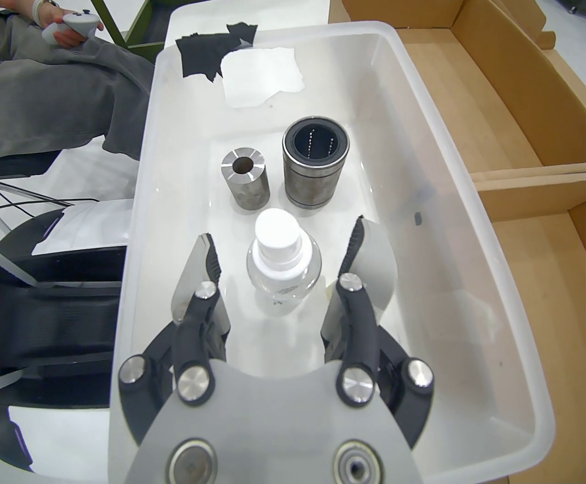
sensor-to-white label near x=263, y=78 distance: 20.0 centimeters
the large dark linear bearing near x=315, y=164 vs the controller near x=73, y=24 farther: The controller
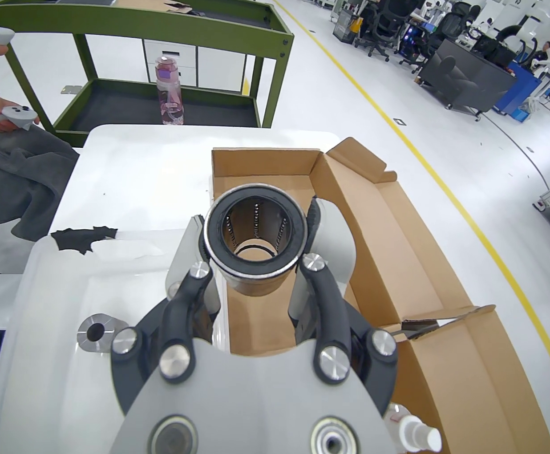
sensor-to-green cart near x=165, y=34 distance: 41.4 centimeters
the cylindrical metal bearing near x=258, y=283 vs the surface at x=98, y=72 farther: The surface at x=98, y=72
